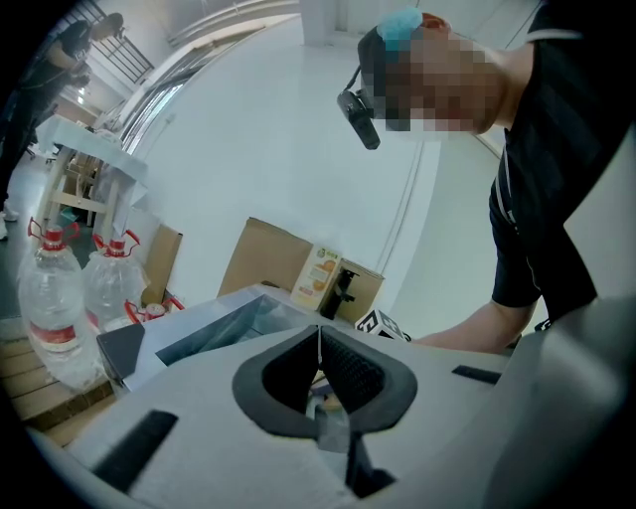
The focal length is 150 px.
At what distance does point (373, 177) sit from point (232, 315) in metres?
0.71

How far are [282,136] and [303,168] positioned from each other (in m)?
0.23

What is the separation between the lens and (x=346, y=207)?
599 millimetres

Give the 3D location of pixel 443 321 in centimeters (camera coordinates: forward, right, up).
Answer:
(54.8, 58.5, -32.0)

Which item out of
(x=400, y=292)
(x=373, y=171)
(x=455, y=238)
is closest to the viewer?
(x=400, y=292)

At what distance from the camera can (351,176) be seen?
0.61 m

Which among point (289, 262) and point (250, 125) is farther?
point (250, 125)

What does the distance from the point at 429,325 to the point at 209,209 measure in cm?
120.0

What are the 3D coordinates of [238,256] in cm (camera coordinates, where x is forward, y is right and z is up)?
(58.6, -34.2, -1.4)

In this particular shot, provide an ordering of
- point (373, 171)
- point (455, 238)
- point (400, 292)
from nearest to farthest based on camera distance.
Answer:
1. point (400, 292)
2. point (373, 171)
3. point (455, 238)

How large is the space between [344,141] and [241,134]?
1.823 feet

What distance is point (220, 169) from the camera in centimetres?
63.1

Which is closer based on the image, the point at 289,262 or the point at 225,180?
the point at 289,262

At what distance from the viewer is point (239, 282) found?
0.58m

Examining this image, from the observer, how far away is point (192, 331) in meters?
0.16

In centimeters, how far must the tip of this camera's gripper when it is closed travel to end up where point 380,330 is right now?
15.0

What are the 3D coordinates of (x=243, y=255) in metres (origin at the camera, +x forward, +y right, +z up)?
(0.584, -0.312, -0.010)

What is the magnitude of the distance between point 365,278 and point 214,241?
681 mm

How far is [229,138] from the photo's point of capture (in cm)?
64.2

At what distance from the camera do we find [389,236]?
585 mm

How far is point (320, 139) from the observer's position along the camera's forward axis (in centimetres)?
62.1

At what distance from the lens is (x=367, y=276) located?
1.799 feet

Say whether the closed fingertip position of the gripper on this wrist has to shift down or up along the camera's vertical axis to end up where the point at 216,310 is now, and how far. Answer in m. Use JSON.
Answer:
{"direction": "down", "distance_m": 0.052}

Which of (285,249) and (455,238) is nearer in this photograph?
(285,249)

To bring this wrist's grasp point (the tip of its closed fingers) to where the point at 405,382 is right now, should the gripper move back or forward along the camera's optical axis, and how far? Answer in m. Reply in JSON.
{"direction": "back", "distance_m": 0.068}

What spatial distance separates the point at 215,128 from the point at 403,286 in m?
1.35

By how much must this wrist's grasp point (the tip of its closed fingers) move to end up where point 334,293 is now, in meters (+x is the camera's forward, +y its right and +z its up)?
(0.350, 0.040, -0.073)
